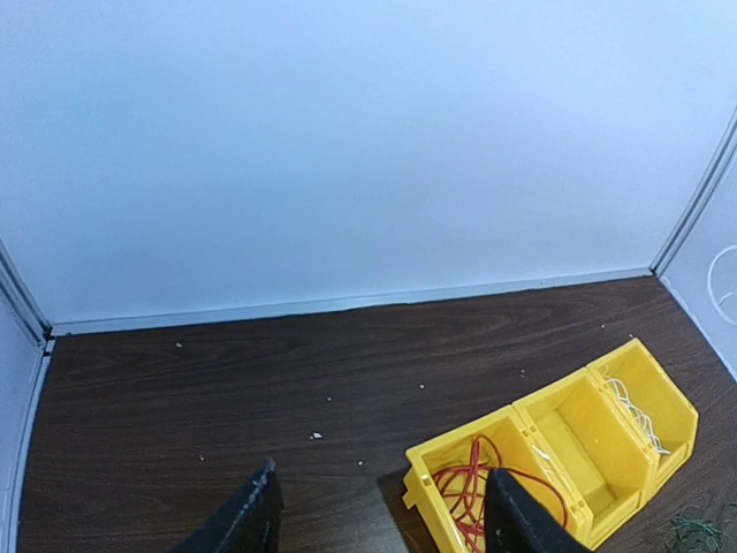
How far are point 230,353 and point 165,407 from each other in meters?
0.108

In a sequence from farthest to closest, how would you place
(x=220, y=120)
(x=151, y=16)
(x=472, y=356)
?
(x=472, y=356) > (x=220, y=120) > (x=151, y=16)

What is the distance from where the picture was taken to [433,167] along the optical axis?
0.443 meters

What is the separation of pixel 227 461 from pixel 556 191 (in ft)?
1.804

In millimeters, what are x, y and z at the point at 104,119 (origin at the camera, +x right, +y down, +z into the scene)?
(-275, -170, 296)

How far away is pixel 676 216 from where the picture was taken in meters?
0.634

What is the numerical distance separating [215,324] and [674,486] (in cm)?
65.3

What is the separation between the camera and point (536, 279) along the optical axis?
0.631 m

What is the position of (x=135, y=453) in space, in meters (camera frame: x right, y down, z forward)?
(-0.263, 0.178, 0.337)

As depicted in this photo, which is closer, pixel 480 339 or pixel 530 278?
pixel 480 339

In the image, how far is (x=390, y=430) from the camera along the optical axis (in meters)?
0.408

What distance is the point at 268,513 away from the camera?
82 millimetres

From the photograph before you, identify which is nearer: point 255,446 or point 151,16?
point 151,16

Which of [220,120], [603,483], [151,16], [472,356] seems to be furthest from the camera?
[472,356]

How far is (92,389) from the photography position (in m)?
0.378

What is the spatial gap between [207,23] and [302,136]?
6.04 inches

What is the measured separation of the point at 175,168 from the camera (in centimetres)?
36.1

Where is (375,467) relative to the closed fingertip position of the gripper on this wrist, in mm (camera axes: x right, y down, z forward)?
(-4, 133, 281)

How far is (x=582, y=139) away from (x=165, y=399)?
0.629 m

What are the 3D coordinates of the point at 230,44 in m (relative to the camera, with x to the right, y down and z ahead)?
(-0.136, -0.225, 0.291)

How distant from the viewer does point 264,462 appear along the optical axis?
36.1cm

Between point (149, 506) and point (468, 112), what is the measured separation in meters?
0.543

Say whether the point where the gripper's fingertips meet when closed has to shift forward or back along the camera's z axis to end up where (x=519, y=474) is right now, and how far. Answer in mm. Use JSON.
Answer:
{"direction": "forward", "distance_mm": 237}

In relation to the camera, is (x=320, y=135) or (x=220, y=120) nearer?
(x=220, y=120)

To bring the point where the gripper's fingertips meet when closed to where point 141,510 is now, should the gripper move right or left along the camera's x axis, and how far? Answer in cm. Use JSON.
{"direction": "left", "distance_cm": 24.0}

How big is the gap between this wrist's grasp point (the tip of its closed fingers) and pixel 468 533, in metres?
0.313

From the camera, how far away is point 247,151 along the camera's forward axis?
372 millimetres
